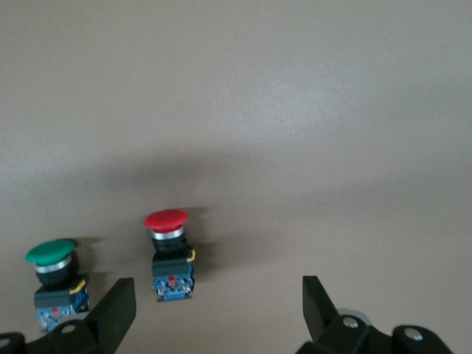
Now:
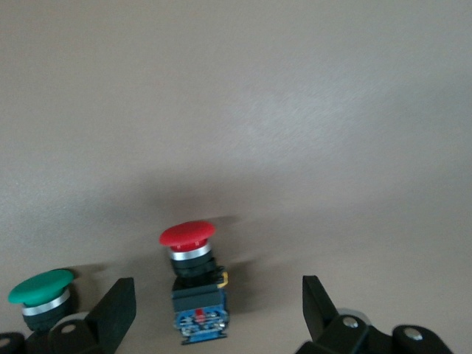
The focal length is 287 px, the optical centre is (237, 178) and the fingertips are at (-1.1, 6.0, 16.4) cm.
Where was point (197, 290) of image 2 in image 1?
[171, 262]
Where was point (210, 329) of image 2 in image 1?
[179, 291]
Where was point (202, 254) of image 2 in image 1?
[176, 236]
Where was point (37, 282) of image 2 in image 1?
[47, 248]
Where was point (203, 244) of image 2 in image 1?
[178, 228]
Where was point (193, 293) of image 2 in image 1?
[168, 264]
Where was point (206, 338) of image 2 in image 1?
[175, 298]
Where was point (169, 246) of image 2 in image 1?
[152, 228]
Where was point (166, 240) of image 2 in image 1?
[149, 224]
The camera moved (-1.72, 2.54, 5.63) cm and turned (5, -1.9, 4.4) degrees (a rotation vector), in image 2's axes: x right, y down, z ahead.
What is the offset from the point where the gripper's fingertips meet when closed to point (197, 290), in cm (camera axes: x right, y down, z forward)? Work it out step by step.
In image 1: (171, 262)
Lens distortion: small, but the shift is too small to rely on once the turn is undone
Depth ~ 19.4 cm
Right of the camera = (x - centre x) * depth / focal length = (197 - 237) * 19.4 / 287 = -2.7 cm
Down from the camera = (y - centre y) * depth / focal length = (290 - 178) * 19.4 / 287 = 7.6 cm
From the fingertips = (right, down, depth) - fingertips = (-2.7, 7.6, 19.4) - (-1.1, 6.0, 16.4) = (-1.6, 1.6, 3.0) cm
If I closed now, would that point be between the fingertips? no
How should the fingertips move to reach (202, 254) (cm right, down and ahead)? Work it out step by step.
In image 1: (176, 236)
Lens distortion: small
Without the rotation = (176, 236) rotated by (-5, 1.9, -4.4) degrees = (190, 266)
Disparity in x = 190 - 202 = -12 px
Pixels from centre = 190 - 237 = -47 px
Depth = (focal length * move right - pixels from centre * move ahead) / disparity = (287 * (-1.72) - (-47) * 5.63) / (-12) = (-493.64 - (-264.61)) / (-12) = -229.03 / (-12) = 19.1 cm
Right of the camera = (x - centre x) * depth / focal length = (202 - 237) * 19.1 / 287 = -2.3 cm
Down from the camera = (y - centre y) * depth / focal length = (254 - 178) * 19.1 / 287 = 5.1 cm
From the fingertips = (right, down, depth) - fingertips = (-2.3, 5.1, 19.1) - (-1.1, 6.0, 16.4) = (-1.2, -0.9, 2.7) cm
If I closed now, would that point be between the fingertips? no
